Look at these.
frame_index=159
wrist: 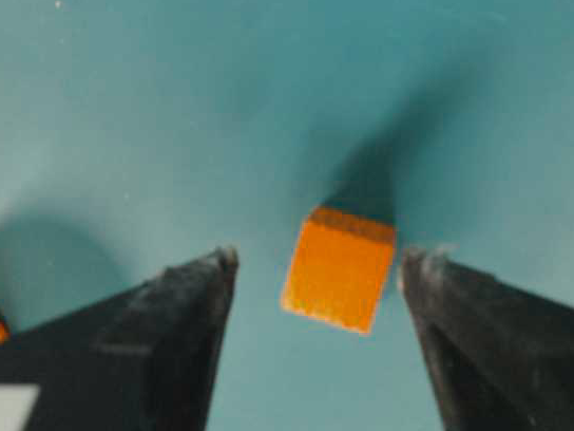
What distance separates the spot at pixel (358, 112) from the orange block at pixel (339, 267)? About 4.1 centimeters, straight-line.
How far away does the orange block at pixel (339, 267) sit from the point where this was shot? Roughly 15.4 centimeters.
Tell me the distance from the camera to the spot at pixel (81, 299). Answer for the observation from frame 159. 19.9 centimeters from the camera.
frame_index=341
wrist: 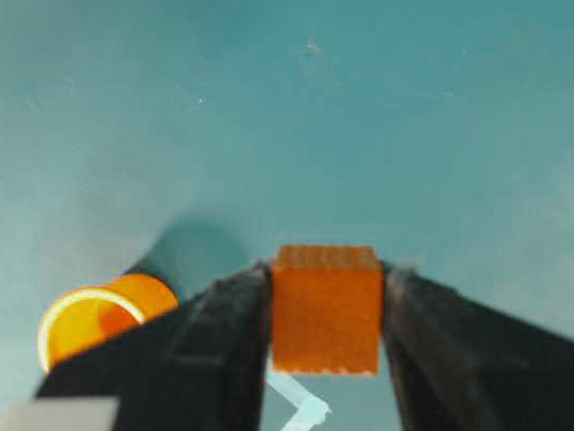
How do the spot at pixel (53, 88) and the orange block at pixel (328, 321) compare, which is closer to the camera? I'd say the orange block at pixel (328, 321).
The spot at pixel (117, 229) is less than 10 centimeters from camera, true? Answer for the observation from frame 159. no
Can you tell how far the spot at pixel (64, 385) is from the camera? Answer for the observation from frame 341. I'd estimate 8.1 centimeters.
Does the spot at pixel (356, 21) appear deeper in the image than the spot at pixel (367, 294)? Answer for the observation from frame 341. yes
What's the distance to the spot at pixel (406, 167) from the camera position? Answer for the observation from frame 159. It's roughly 17.1 centimeters from the lens.
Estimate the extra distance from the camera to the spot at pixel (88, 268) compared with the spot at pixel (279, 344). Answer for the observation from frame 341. Around 19.6 centimeters deeper.
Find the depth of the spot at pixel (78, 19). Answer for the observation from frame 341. It's about 30.5 centimeters away.
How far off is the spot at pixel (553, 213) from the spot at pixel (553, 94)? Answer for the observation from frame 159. I get 2.8 centimeters.
